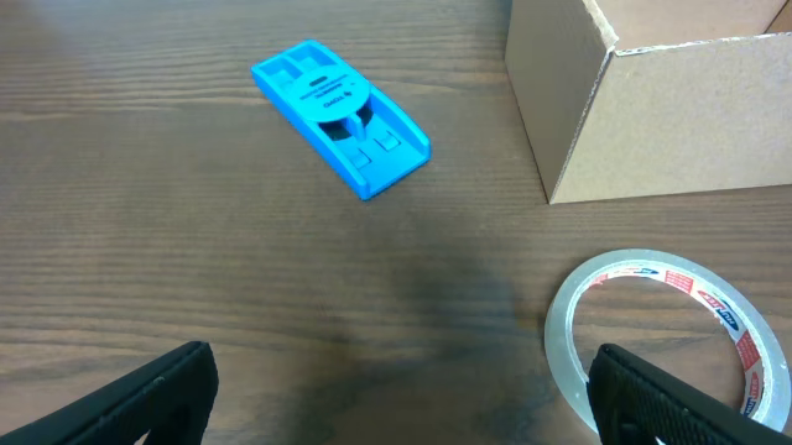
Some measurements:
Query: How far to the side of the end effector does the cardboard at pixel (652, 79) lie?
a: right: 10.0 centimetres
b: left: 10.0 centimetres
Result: a
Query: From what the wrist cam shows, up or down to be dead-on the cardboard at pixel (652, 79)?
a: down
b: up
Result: b
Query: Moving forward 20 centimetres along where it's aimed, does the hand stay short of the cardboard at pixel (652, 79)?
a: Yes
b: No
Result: b
